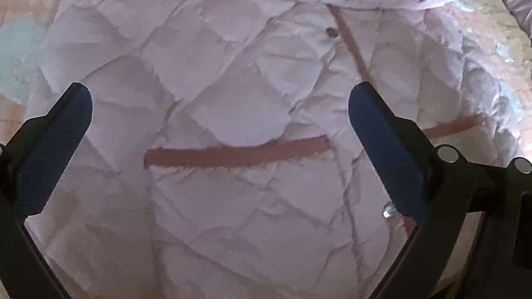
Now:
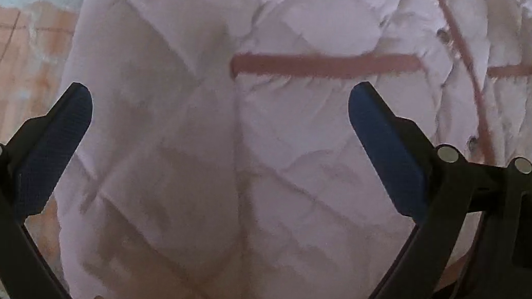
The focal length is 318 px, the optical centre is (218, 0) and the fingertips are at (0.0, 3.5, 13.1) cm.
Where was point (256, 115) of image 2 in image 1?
[164, 199]
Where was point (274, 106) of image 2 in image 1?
[180, 192]
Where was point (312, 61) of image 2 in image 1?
[216, 153]
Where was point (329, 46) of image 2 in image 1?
[234, 138]
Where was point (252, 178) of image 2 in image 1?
[164, 246]
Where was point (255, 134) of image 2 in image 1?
[164, 213]
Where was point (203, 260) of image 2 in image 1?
out of view
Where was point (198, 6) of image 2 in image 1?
[117, 108]
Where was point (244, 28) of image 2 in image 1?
[157, 125]
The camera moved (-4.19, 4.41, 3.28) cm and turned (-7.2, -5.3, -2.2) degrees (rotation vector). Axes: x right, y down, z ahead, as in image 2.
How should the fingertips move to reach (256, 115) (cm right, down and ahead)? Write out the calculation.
Match in image 1: (164, 199)
Lens distortion: too large to triangulate
Depth ≈ 15.7 cm
Right of the camera ≈ 2.0 cm
Down from the camera ≈ 6.0 cm
From the fingertips = (right, down, depth) - fingertips = (2.0, 6.0, 15.7) - (0.0, 3.5, 13.1) = (2.0, 2.5, 2.6) cm
Between the fingers? no
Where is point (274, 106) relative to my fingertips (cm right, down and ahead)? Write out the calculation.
Match in image 1: (180, 192)
Lens distortion: too large to triangulate
Depth ≈ 16.0 cm
Right of the camera ≈ 3.0 cm
Down from the camera ≈ 5.6 cm
From the fingertips = (right, down, depth) - fingertips = (3.0, 5.6, 16.0) - (0.0, 3.5, 13.1) = (3.0, 2.1, 2.9) cm
Between the fingers? no
